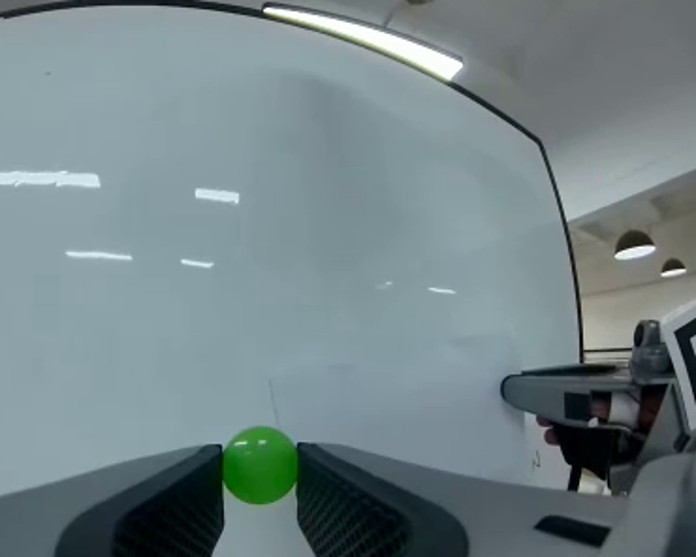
Input: Measure how far the surface at x=307, y=151 and the green ball at x=260, y=467 are from each other. Reply in plain English.
Output: The straight-line distance between the surface at x=307, y=151 and the green ball at x=260, y=467 is 27.0 centimeters.
Input: Measure how far the surface at x=446, y=258 and the surface at x=98, y=407 are from each other. Reply in plain English.
Output: The straight-line distance between the surface at x=446, y=258 and the surface at x=98, y=407 is 36.8 centimeters.
Input: Measure how far the surface at x=405, y=254 and the surface at x=367, y=384 are from each other. Reply in plain English.
Output: The straight-line distance between the surface at x=405, y=254 and the surface at x=367, y=384 is 13.7 centimeters.
